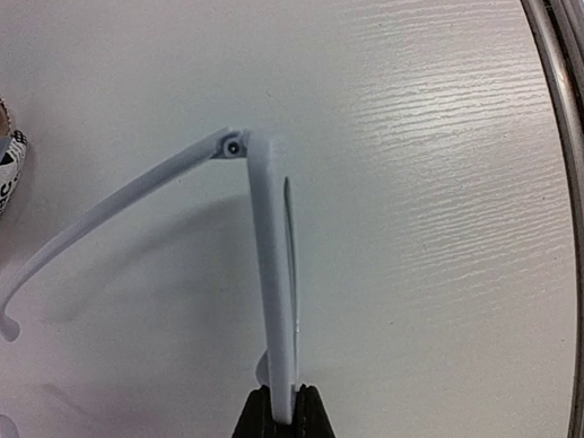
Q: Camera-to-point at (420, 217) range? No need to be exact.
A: Close to 172 mm.
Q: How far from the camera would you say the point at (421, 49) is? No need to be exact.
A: Close to 164 mm.
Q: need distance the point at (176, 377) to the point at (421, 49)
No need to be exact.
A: About 212 mm, straight-line.
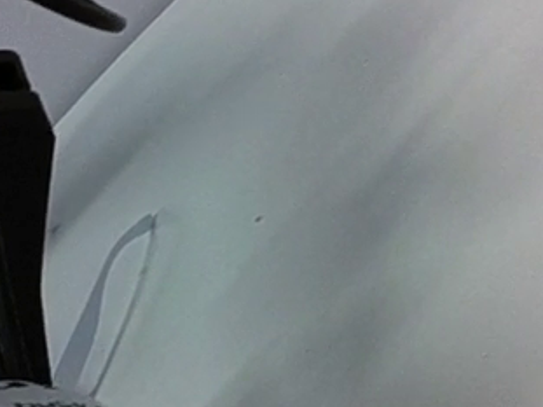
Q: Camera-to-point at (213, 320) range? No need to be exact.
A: Close to 317 mm.
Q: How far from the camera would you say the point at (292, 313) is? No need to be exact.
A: Close to 291 mm.
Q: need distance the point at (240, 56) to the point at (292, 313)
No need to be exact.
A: About 244 mm, straight-line.
